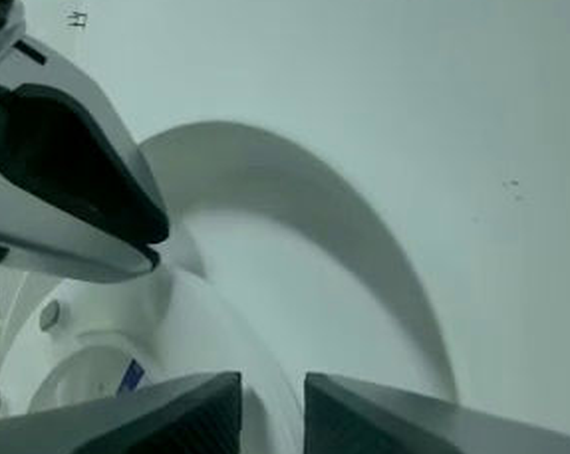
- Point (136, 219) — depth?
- Around 139 millimetres
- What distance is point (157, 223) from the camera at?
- Around 141 millimetres
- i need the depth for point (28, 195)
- Around 85 millimetres
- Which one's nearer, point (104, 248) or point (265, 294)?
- Point (104, 248)
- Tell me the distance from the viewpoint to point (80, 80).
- Around 118 millimetres
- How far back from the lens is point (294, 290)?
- Around 144 millimetres
